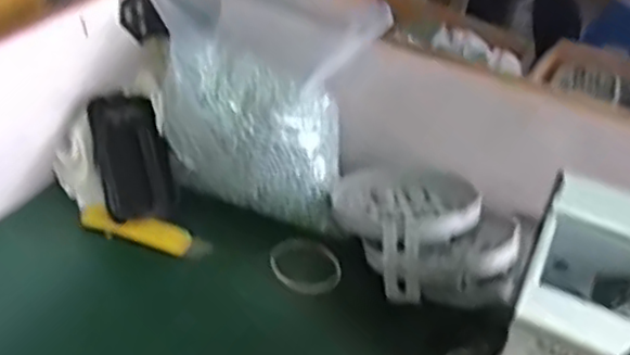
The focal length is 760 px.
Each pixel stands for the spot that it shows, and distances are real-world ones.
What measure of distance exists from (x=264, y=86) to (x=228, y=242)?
0.120 m

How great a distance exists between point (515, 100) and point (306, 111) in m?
0.150

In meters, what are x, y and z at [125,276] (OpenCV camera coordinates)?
(-0.136, 0.071, 0.539)

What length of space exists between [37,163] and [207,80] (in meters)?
0.140

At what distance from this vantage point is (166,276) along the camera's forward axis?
0.542 m

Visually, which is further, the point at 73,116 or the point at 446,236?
the point at 73,116

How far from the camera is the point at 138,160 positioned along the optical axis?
579 mm

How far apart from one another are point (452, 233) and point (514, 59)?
76.8 cm

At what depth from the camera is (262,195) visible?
56.9 centimetres

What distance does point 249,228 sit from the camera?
57.3 cm

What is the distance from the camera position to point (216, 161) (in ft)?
1.834

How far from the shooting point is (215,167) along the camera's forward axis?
0.562 m

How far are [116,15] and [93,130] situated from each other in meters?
0.092

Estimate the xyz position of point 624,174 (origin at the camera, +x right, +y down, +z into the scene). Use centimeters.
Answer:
(21.6, -0.2, 54.0)

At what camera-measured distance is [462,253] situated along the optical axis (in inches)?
20.21

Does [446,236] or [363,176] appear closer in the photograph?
[446,236]

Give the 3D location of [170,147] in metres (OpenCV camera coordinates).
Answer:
(-0.110, -0.023, 0.574)

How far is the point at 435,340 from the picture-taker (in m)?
0.500

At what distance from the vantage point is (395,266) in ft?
1.636

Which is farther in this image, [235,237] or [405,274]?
[235,237]

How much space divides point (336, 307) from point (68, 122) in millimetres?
247
